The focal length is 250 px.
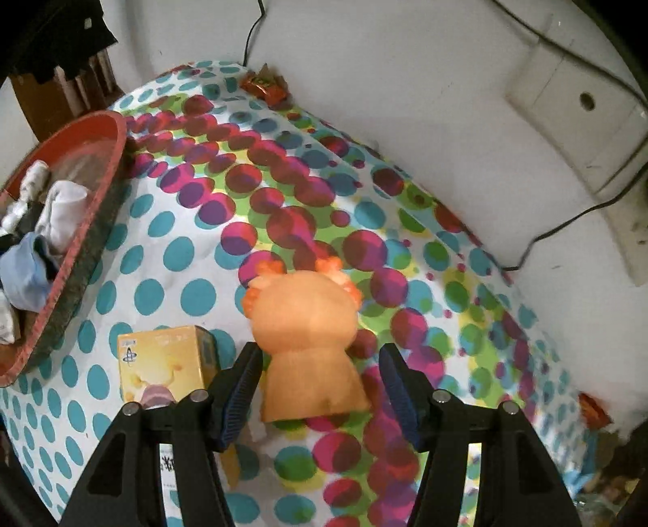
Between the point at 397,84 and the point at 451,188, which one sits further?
the point at 451,188

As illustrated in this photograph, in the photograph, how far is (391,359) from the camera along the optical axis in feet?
0.328

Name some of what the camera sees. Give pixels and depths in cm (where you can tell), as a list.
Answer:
- red tray (101,190)
- dotted bedspread (405,226): 17.9 cm

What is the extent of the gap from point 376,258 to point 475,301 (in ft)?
0.287

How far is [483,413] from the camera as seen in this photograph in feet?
0.212

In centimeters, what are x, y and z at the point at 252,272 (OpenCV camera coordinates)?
(-4.2, -0.5, 15.2)

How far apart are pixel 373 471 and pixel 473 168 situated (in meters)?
0.219

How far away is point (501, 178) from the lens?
0.134m

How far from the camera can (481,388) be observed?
0.141 metres

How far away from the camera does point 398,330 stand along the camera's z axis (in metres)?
0.150

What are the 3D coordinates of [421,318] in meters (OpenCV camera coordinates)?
(0.068, 0.026, 0.155)

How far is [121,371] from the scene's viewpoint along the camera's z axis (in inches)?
3.62

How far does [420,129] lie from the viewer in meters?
0.158

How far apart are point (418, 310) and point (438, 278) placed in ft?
0.103

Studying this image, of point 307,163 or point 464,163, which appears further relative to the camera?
point 307,163

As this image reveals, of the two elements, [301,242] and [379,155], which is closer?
[301,242]

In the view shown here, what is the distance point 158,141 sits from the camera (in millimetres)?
184

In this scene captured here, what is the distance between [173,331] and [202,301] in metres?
0.038
